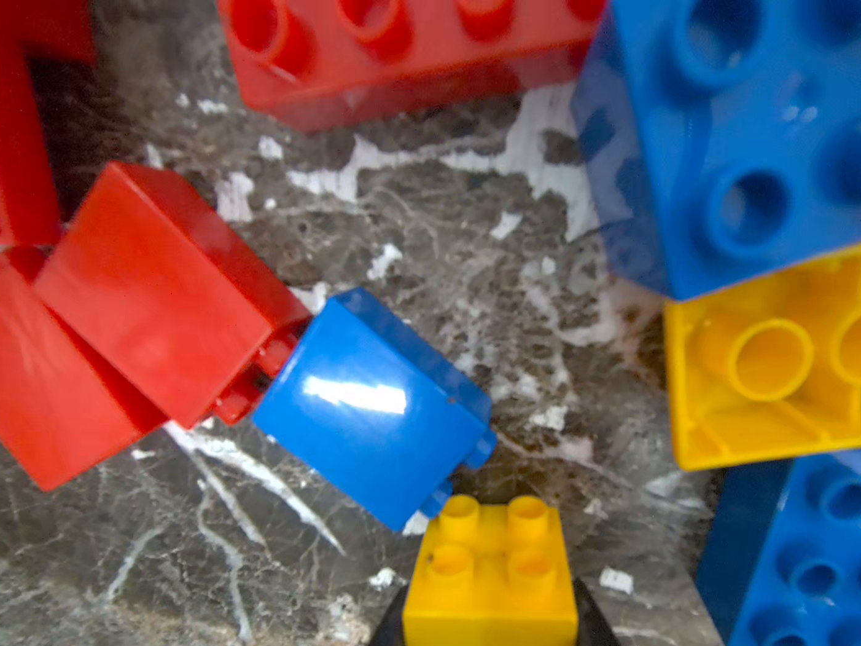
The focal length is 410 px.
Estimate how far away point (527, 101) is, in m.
0.079
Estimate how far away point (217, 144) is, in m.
0.084
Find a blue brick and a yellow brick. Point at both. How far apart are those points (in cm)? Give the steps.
Blue brick: at (371, 408), depth ≈ 8.2 cm
Yellow brick: at (490, 616), depth ≈ 7.3 cm
Offset across the image ≈ 4.1 cm
Depth offset = 8.2 - 7.3 = 0.9 cm
Straight-line distance = √(offset across the image² + depth offset²) = √(4.1² + 0.9²) = 4.2 cm
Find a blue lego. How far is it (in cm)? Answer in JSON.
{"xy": [830, 533], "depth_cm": 8.1}
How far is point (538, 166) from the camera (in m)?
0.082
